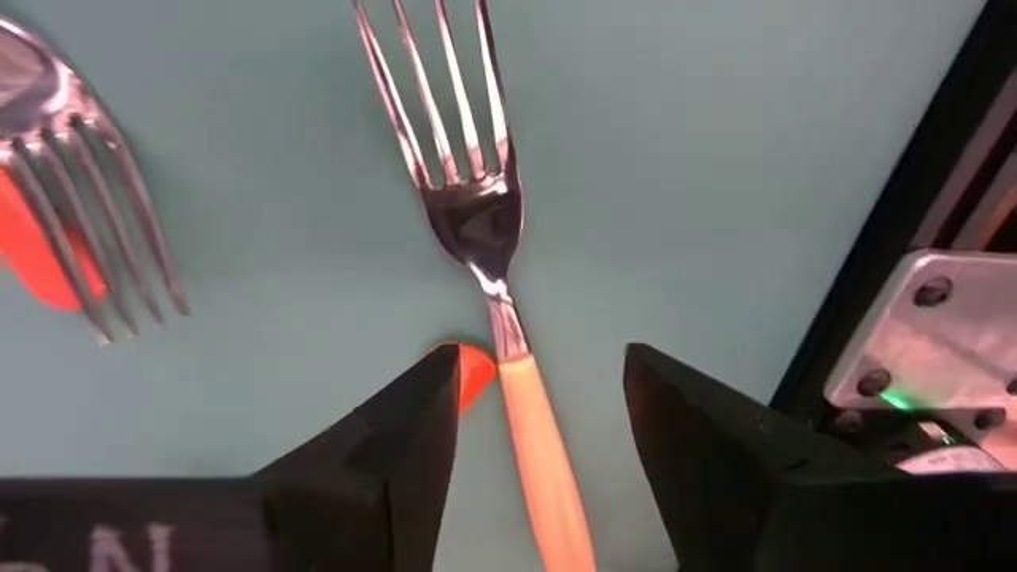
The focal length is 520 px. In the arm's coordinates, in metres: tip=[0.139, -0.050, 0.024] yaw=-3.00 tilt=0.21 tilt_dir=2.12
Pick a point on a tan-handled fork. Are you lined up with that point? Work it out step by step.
Tan-handled fork: at (483, 239)
Spot straight below the gripper: (536, 290)
Error right in the picture ≈ -0.014 m
Error up in the picture ≈ 0.017 m
Picture right, in the arm's axes = (cos(yaw), sin(yaw)) = (cos(-3.00), sin(-3.00)) = (-0.990, -0.141)
Picture up, in the arm's axes = (-sin(yaw), cos(yaw)) = (0.141, -0.990)
Move = error right · picture right + error up · picture up = -0.014 · (-0.990, -0.141) + 0.017 · (0.141, -0.990) = (0.016, -0.015) m
Target = tip + move = (0.139, -0.050) + (0.016, -0.015) = (0.155, -0.065) m
Distance to move = √(0.016² + (-0.015)²) = 0.022 m
Lined up (within 0.02 m)? 0.022 ≥ 0.02, so no
